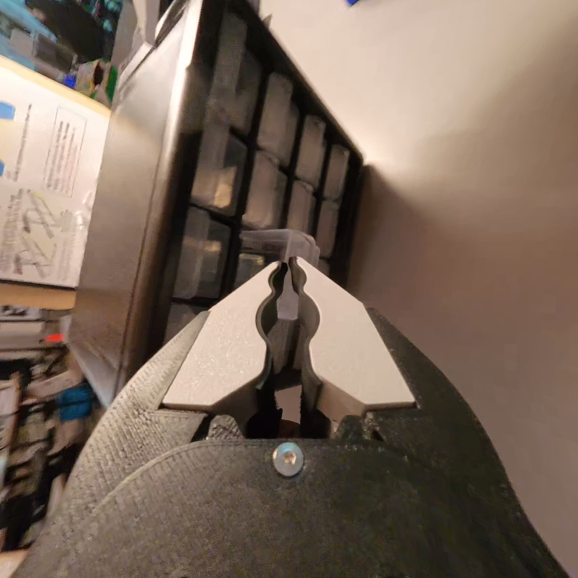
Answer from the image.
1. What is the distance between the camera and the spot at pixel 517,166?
21.0 cm
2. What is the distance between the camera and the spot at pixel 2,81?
34.0 cm
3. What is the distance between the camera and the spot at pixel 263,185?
19.3 cm
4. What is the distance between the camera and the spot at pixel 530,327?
19.2 cm
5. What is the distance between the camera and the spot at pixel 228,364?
7.5 cm
